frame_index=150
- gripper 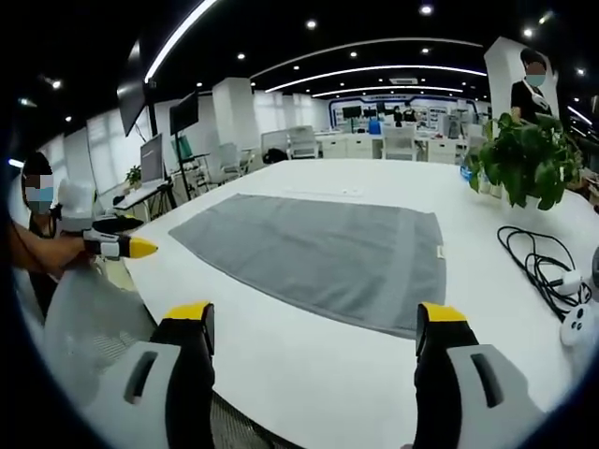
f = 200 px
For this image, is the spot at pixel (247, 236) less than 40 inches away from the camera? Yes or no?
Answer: Yes
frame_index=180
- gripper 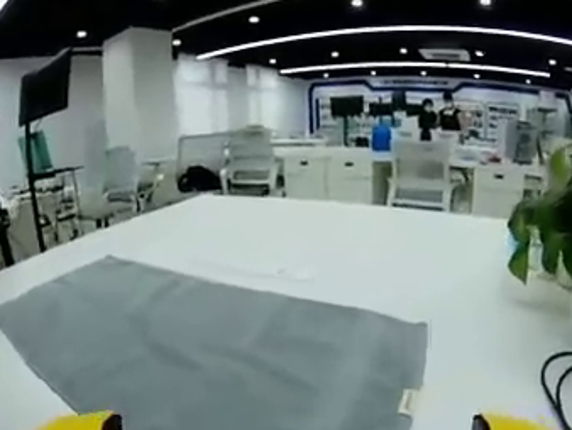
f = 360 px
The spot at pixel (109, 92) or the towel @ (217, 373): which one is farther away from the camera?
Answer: The spot at pixel (109, 92)
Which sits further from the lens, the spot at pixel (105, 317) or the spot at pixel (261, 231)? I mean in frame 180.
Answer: The spot at pixel (261, 231)
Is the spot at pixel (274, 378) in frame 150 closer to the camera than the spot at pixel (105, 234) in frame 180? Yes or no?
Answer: Yes
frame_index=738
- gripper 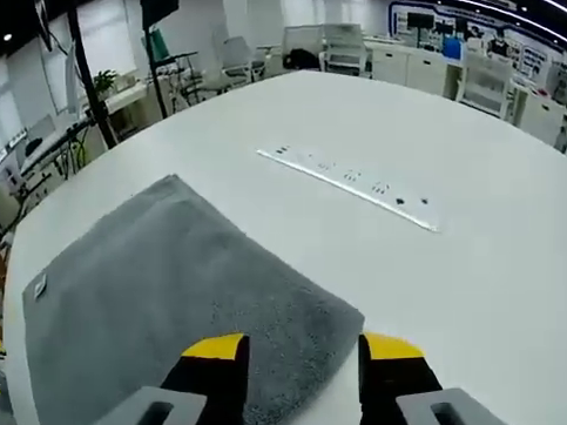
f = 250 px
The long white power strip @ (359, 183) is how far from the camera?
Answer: 12.3 inches
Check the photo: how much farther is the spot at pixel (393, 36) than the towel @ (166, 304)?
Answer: 156.4 inches
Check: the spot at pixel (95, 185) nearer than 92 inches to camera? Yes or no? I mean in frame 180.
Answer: No
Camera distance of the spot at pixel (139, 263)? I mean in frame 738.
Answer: 10.1 inches
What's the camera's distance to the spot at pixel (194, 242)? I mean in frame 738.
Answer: 10.6 inches
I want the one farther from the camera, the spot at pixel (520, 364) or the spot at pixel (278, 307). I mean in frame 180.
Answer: The spot at pixel (278, 307)
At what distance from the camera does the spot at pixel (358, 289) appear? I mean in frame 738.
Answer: 8.0 inches
